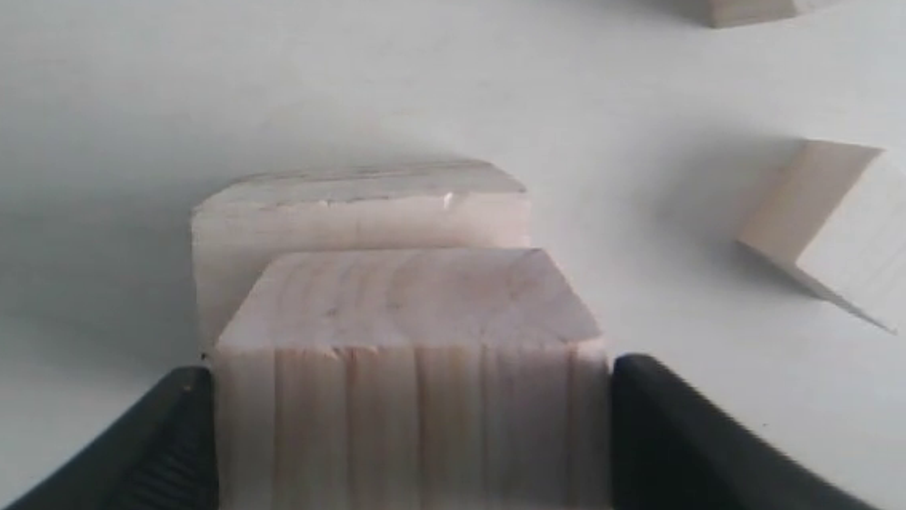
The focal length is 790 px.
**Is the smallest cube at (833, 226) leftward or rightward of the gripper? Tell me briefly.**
Relative to my fingers, the smallest cube at (833, 226) is on my right.

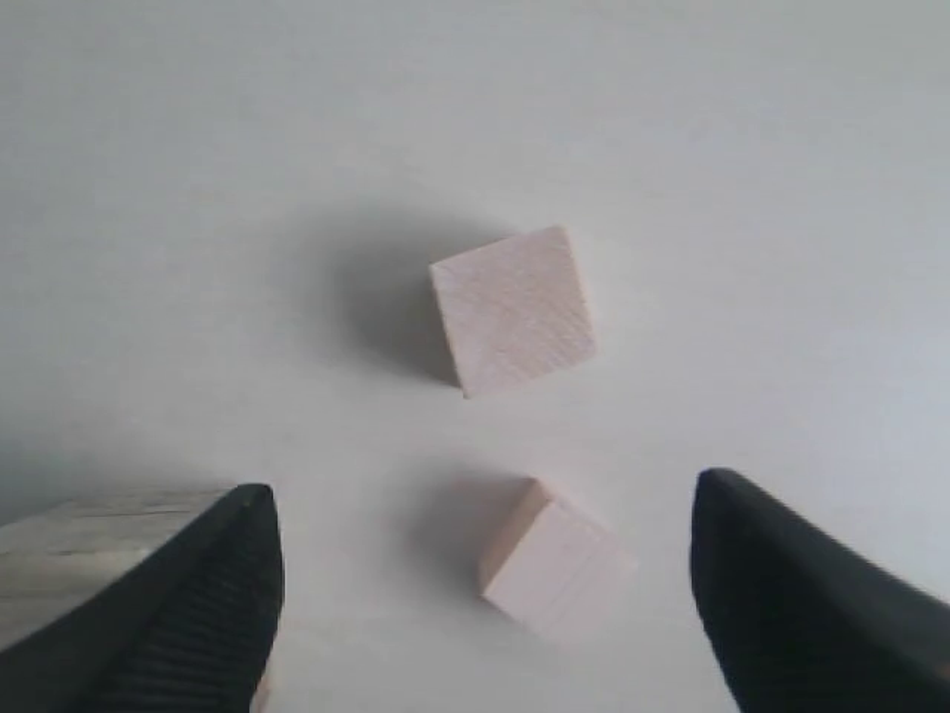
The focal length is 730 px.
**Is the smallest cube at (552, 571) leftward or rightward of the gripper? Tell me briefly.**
Relative to my fingers, the smallest cube at (552, 571) is on my right.

